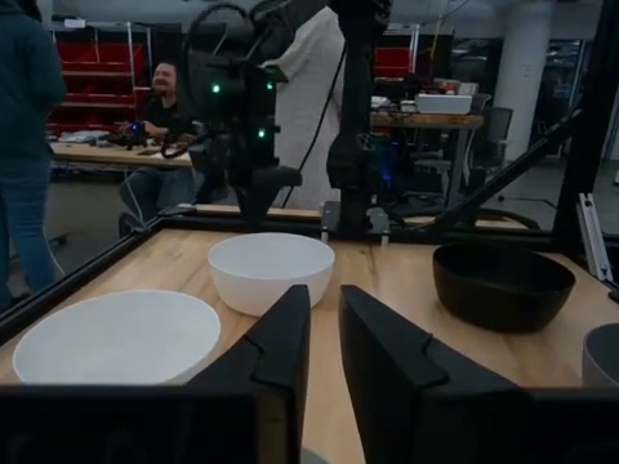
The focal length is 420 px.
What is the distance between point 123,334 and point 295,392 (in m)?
0.40

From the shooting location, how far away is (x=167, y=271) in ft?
2.00

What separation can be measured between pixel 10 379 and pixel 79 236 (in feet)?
10.38

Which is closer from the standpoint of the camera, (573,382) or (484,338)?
(573,382)

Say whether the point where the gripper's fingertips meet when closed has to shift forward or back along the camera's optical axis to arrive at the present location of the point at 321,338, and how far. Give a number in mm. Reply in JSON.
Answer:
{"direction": "forward", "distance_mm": 348}

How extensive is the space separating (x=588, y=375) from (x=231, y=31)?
0.50 metres

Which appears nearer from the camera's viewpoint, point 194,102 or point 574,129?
point 194,102

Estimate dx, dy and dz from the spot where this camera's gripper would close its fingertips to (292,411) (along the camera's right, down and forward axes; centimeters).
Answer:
(-0.8, 0.7, -4.8)

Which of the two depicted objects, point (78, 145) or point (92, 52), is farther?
point (92, 52)

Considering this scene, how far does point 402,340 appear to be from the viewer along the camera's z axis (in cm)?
7.4

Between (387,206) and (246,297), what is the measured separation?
1.435 ft

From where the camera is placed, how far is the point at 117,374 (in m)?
0.37

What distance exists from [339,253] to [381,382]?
0.63 m

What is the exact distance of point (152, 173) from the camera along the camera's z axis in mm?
2239

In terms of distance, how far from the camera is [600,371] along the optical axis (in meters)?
0.31

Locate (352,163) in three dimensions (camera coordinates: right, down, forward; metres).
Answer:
(0.071, -0.115, 0.701)

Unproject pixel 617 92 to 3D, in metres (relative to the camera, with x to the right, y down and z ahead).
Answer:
(0.477, -0.217, 0.663)

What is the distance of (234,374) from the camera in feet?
0.20

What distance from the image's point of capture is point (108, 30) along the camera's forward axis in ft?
15.45

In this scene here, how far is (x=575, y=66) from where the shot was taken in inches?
181.10

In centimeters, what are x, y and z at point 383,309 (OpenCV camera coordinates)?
(1.5, 1.6, 8.8)

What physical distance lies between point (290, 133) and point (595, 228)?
616mm

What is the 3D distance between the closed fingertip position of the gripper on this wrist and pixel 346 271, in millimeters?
525

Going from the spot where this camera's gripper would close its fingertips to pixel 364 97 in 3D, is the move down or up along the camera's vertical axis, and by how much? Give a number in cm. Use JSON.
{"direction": "up", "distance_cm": 24.3}

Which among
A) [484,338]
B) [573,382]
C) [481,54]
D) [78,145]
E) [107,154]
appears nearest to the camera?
[573,382]

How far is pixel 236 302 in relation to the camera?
0.49 m

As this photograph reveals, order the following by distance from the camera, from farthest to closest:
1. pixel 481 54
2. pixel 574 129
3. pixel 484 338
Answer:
pixel 481 54 → pixel 574 129 → pixel 484 338
